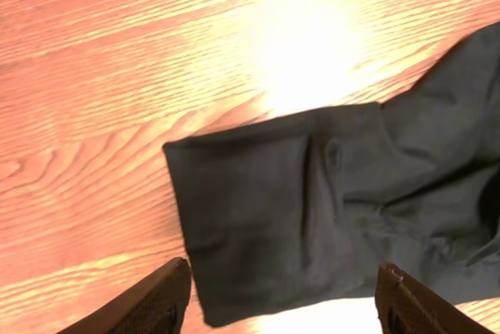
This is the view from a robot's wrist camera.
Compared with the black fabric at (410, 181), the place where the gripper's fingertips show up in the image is lower.
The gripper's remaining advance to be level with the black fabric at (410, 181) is 20.9 centimetres.
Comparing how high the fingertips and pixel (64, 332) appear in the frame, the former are higher.
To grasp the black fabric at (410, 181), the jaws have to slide right.
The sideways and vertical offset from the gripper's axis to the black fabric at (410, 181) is 13.3 centimetres right and 8.1 centimetres down.
